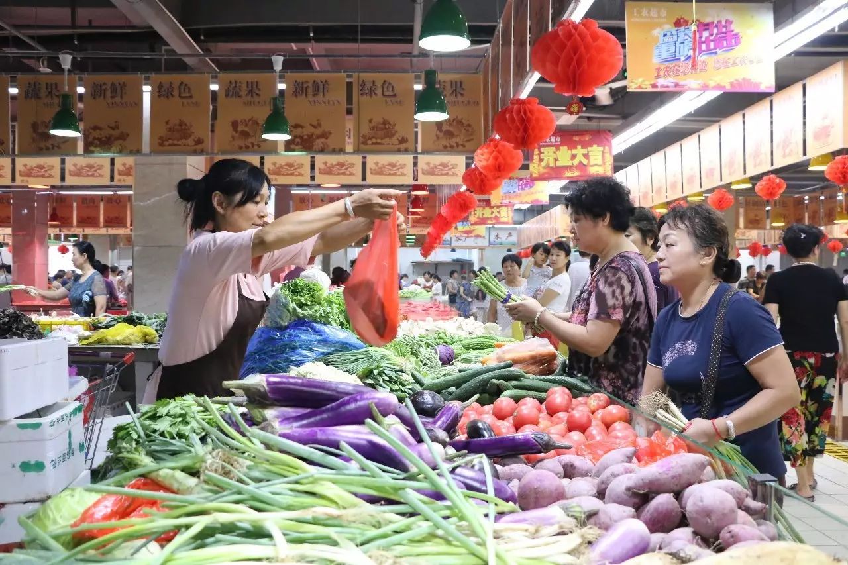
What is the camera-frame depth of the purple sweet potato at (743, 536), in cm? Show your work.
Edge pixels: (719, 541), (763, 533)
True size across the line of sight ≈ 9.1 cm
Size in pixels = sqrt((763 - 719)^2 + (541 - 533)^2) = 45 px
Focal length ≈ 690 px
Depth = focal length * true size / size in pixels = 690 * 9.1 / 45 = 139.5 cm
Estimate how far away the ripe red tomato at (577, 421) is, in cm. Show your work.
Edge pixels: (566, 421), (591, 421)
True size across the line of sight ≈ 9.5 cm
Size in pixels = 591 - 566 = 25 px
Depth = focal length * true size / size in pixels = 690 * 9.5 / 25 = 262.2 cm
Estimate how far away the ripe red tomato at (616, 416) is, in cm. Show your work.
Edge pixels: (600, 421), (629, 411)
True size across the line of sight ≈ 11.4 cm
Size in pixels = sqrt((629 - 600)^2 + (421 - 411)^2) = 31 px
Depth = focal length * true size / size in pixels = 690 * 11.4 / 31 = 253.7 cm
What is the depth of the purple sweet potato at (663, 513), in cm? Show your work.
Edge pixels: (646, 525), (678, 503)
True size across the line of sight ≈ 8.7 cm
Size in pixels = sqrt((678 - 646)^2 + (525 - 503)^2) = 39 px
Depth = focal length * true size / size in pixels = 690 * 8.7 / 39 = 153.9 cm
